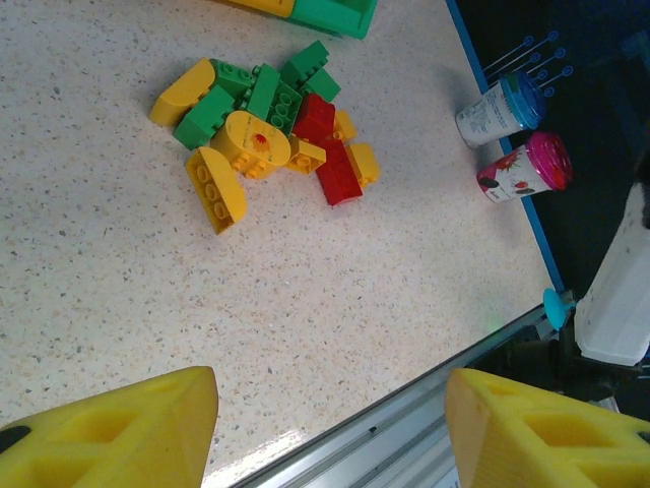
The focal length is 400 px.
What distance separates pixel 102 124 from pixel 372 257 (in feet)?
0.90

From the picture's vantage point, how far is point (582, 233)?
72.5cm

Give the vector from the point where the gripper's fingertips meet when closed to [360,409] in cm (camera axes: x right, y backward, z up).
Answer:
(3.0, -26.4, -11.6)

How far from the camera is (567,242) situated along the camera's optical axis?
0.74m

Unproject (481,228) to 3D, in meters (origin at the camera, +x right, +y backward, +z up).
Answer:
(0.239, -0.601, 0.023)

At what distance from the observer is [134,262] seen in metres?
0.27

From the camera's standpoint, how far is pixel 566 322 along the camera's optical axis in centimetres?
45.5

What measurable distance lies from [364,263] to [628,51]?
0.61m

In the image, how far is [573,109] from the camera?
711 mm

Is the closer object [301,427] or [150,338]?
[150,338]

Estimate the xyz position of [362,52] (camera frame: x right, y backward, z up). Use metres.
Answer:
(0.051, -0.536, 0.260)

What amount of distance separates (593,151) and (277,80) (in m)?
0.62

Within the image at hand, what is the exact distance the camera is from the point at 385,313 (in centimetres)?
41.4

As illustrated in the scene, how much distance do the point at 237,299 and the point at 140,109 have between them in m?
0.17

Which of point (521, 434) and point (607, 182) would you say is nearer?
point (521, 434)

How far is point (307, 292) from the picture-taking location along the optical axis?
0.36 m

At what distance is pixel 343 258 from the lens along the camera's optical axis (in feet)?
1.31

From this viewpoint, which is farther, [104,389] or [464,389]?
[104,389]

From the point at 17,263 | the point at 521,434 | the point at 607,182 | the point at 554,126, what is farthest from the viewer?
the point at 554,126

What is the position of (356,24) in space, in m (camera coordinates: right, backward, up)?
(0.039, -0.479, 0.266)

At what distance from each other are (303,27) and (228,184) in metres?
0.28

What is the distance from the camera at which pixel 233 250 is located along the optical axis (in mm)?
324

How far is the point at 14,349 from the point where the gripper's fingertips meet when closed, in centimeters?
21.8

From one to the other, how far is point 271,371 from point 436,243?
0.947 ft

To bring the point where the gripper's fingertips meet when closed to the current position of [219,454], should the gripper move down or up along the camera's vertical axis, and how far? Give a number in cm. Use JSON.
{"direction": "down", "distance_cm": 11.2}

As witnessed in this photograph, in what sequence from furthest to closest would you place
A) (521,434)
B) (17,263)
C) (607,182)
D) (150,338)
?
1. (607,182)
2. (150,338)
3. (17,263)
4. (521,434)

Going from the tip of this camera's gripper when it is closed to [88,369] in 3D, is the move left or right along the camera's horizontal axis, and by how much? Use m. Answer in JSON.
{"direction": "left", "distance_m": 0.145}
